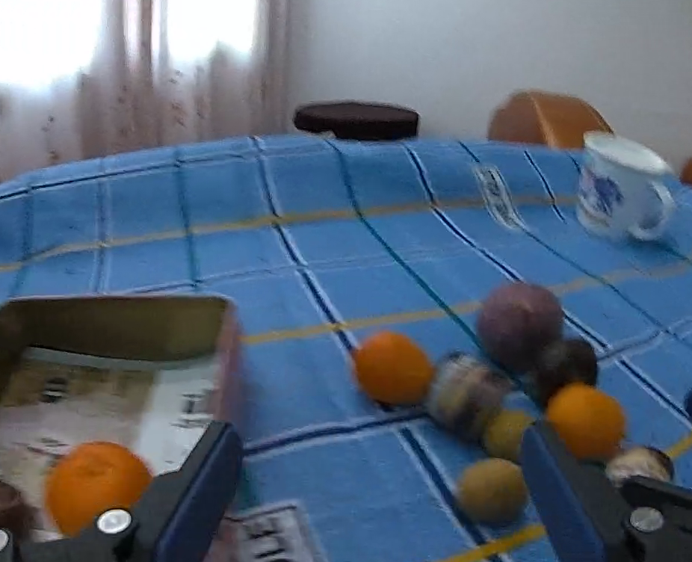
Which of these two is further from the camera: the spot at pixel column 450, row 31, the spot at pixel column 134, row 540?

the spot at pixel column 450, row 31

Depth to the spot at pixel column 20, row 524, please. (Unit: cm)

12.6 cm

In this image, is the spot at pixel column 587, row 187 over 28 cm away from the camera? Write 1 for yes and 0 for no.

1

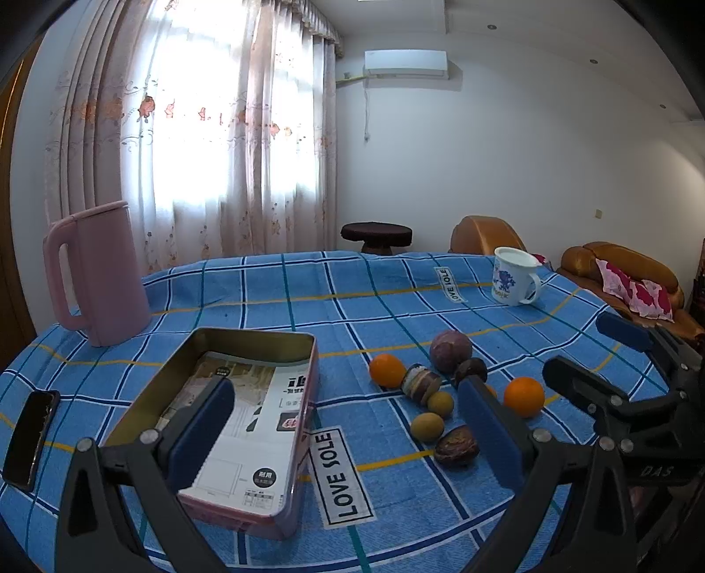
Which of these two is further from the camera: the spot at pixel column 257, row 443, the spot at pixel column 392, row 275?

the spot at pixel column 392, row 275

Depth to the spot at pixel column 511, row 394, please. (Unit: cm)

22.0 cm

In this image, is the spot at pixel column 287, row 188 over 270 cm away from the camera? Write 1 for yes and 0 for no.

0

